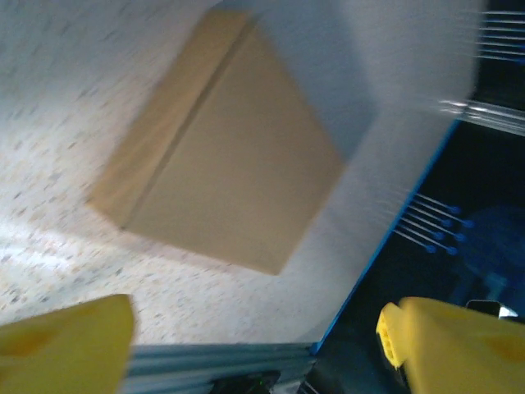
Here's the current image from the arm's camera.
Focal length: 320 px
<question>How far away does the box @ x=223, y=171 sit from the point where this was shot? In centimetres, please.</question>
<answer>21.0 cm.</answer>
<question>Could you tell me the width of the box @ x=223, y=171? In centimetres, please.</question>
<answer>13.6 cm.</answer>
